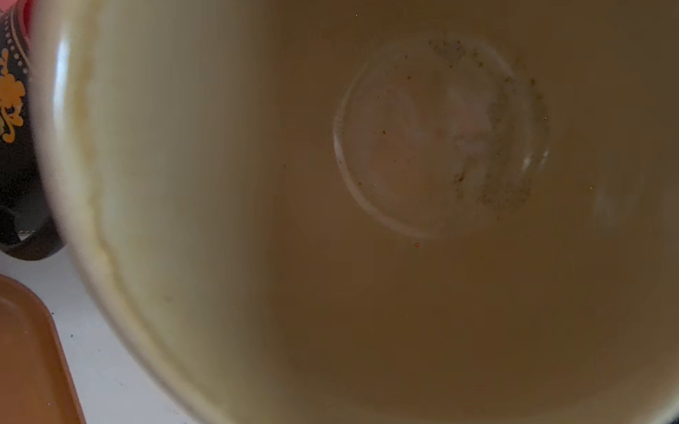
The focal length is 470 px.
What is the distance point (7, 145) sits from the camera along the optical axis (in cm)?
28.7

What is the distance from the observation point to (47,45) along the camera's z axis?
57 mm

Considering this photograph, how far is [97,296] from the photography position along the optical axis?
59mm

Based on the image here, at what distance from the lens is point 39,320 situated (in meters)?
0.314

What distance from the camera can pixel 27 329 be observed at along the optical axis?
310mm

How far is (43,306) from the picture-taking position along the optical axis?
1.033 feet

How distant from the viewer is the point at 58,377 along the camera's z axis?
11.99 inches

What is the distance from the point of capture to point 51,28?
0.057 meters

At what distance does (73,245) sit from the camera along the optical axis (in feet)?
0.196
